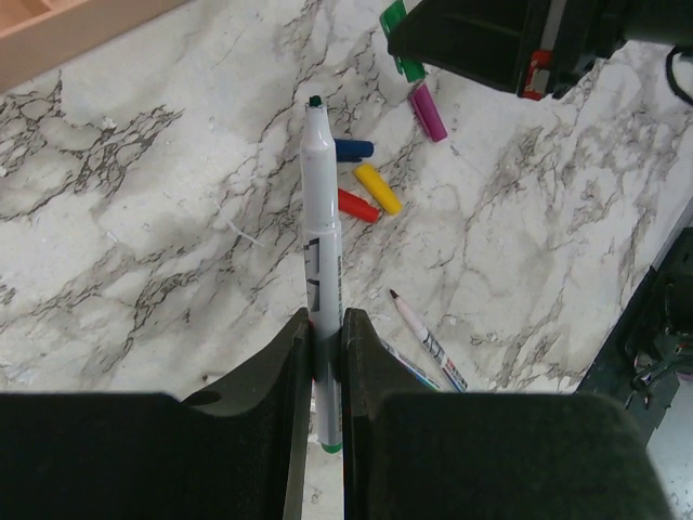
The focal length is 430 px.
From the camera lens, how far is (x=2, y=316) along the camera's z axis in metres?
0.197

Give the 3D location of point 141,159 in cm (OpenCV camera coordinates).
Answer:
(-11.2, -5.7, 22.7)

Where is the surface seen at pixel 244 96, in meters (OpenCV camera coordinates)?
(-0.064, -0.101, 0.254)

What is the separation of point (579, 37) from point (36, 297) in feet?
0.853

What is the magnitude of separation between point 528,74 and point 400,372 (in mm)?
147

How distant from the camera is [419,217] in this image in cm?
31.2

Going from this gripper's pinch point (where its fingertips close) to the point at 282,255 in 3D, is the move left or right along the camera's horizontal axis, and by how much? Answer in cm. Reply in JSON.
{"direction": "left", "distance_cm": 3.5}

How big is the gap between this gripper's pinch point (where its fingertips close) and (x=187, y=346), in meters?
0.122

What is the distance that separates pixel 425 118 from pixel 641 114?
1.009 ft

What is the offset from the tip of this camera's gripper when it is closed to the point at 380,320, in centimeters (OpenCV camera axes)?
(2.8, 1.9, 14.4)

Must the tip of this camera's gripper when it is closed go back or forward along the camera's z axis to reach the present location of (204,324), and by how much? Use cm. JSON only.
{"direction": "forward", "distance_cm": 9.0}

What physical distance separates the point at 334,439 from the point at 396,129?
23.2 cm

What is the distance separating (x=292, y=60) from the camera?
0.270 m

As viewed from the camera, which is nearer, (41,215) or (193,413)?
(193,413)

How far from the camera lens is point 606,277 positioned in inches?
16.49

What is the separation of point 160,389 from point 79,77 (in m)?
0.167

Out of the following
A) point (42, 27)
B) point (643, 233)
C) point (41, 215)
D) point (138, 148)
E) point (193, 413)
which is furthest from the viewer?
point (643, 233)

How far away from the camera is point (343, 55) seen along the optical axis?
287mm

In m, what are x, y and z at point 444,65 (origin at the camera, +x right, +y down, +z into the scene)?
(0.047, -0.100, 0.211)

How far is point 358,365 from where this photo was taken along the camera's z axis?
9.3 centimetres

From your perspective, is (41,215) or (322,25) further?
(322,25)

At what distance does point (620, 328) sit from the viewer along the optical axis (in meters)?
0.426

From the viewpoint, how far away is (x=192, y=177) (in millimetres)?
239

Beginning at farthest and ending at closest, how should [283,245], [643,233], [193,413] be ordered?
[643,233] > [283,245] > [193,413]

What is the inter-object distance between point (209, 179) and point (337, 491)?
21.1 cm

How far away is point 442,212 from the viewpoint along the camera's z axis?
1.058ft

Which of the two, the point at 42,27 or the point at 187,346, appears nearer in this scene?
the point at 42,27
